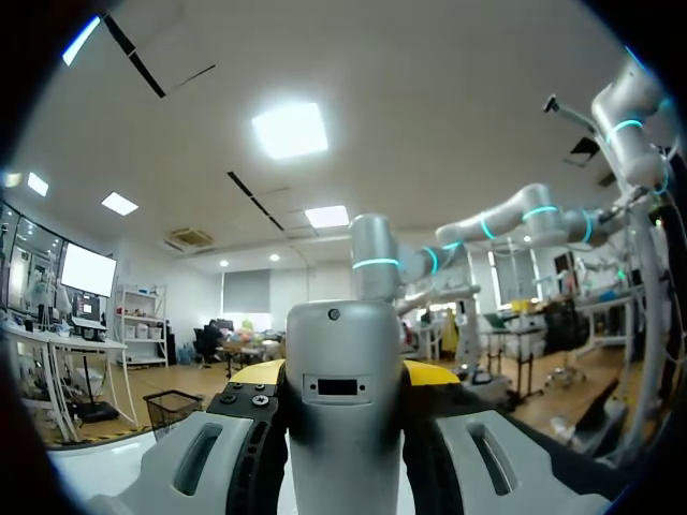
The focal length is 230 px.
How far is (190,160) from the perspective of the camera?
1842 mm

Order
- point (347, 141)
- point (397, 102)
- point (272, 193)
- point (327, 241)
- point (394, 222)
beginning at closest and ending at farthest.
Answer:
point (397, 102) → point (347, 141) → point (272, 193) → point (394, 222) → point (327, 241)

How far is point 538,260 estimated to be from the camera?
399.5 cm

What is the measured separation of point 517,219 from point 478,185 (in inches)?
107.55

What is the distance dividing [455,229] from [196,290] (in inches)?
229.94

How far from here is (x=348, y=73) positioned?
1265mm

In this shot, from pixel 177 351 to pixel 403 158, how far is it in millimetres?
5621

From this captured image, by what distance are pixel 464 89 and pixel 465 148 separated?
0.832m

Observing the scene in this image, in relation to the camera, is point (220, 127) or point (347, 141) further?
point (347, 141)

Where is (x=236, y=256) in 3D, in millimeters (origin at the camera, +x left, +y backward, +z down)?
(2461, -4573, -188)

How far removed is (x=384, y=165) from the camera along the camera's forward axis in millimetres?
2431

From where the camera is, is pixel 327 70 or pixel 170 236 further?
pixel 170 236

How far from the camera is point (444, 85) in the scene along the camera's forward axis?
1.312 metres

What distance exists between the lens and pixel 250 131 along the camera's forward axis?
1.717 metres

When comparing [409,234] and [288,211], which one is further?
[409,234]

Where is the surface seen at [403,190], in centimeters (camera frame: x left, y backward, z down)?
(-74.2, -293.8, -102.9)

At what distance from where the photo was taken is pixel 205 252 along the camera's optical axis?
4.292 metres

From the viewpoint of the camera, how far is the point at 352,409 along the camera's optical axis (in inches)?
2.77

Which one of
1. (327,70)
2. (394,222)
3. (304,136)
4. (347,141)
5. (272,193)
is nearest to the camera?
(327,70)

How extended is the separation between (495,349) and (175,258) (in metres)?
6.432

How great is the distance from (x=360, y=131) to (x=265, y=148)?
958mm

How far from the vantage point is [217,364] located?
4393mm

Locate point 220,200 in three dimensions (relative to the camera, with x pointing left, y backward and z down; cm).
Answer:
(177.4, -270.1, -90.7)
